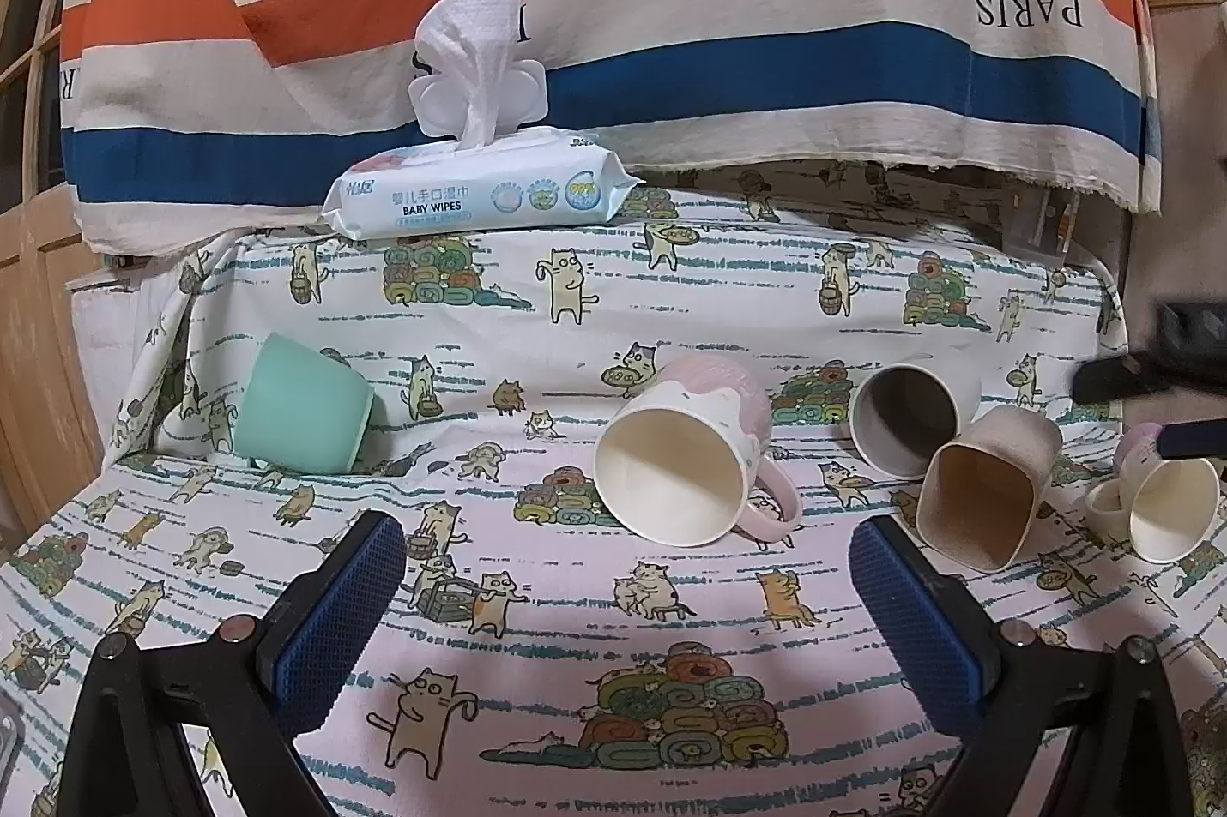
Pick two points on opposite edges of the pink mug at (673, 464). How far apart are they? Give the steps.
Physical size ≈ 9.6 cm
Edges: (597, 489), (769, 434)
Apparent size = √((769 − 597)² + (489 − 434)²) = 181 px
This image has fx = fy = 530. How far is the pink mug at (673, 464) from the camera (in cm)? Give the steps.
Distance from the camera = focal length × physical size / apparent size = 530 × 9.6 / 181 = 28.1 cm
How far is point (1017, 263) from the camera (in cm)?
38.0
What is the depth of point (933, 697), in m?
0.062
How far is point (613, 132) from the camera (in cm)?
41.1
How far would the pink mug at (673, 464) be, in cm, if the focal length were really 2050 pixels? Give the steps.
Distance from the camera = focal length × physical size / apparent size = 2050 × 9.6 / 181 = 108.7 cm
